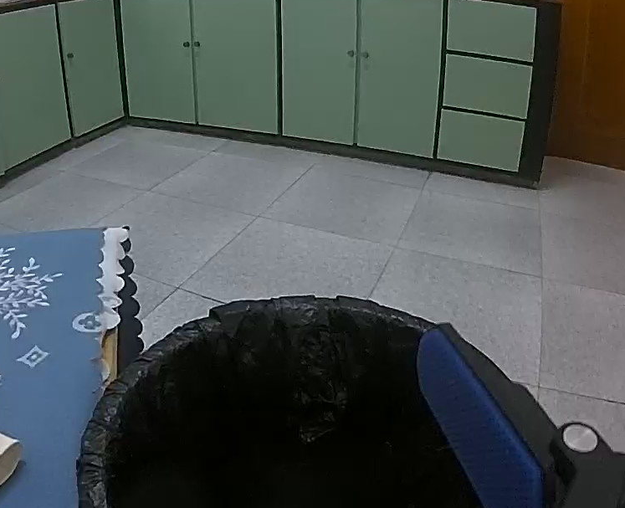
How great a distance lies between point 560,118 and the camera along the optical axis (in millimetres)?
2287

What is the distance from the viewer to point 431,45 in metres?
1.879

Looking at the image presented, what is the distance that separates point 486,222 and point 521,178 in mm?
403

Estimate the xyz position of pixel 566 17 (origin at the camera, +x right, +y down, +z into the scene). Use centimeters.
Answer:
(127.4, -104.6, 204.9)

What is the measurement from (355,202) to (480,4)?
0.911 m

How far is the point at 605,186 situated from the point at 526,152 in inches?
20.16

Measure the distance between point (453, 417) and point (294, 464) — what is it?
43.7cm

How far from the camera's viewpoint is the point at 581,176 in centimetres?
216.9

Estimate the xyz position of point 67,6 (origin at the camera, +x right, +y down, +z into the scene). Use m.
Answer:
(-1.104, -1.140, 1.967)

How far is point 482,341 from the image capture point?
1.237 metres

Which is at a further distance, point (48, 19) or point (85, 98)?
point (85, 98)

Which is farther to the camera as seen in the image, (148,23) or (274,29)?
(148,23)

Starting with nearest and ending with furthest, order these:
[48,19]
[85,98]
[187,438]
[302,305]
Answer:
[187,438] → [302,305] → [48,19] → [85,98]

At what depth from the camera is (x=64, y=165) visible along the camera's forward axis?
82.47 inches

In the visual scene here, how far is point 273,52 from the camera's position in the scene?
2.130 m

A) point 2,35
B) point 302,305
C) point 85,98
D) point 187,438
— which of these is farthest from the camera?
point 85,98

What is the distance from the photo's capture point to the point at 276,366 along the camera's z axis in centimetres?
47.3

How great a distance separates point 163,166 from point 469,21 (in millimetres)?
1407

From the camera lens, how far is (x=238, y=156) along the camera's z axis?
2225 millimetres

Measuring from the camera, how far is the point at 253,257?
1.538m

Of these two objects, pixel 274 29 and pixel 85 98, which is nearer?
pixel 274 29

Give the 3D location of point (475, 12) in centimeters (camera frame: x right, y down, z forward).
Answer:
(66.6, -88.9, 174.9)

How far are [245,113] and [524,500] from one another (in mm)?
2386
